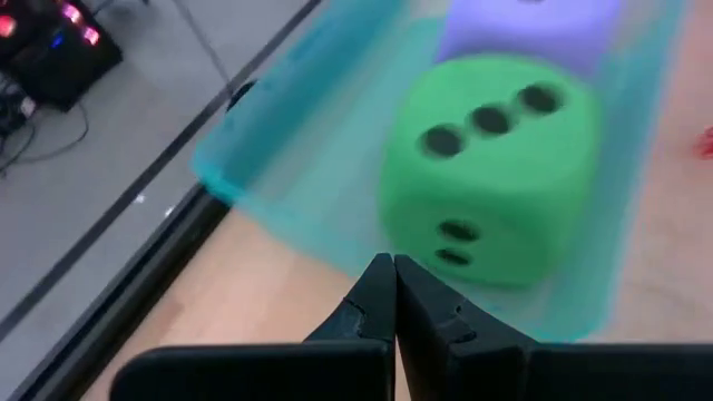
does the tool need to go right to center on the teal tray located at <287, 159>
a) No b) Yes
a
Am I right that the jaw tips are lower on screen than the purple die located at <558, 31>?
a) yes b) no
a
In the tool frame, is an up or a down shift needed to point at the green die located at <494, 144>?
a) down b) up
b
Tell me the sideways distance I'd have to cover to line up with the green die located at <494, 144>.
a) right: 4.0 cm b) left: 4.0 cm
a
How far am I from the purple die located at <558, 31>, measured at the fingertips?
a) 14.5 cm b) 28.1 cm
a
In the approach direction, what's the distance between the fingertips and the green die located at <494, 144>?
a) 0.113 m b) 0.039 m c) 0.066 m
b
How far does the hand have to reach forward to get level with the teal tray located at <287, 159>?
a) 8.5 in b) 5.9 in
b
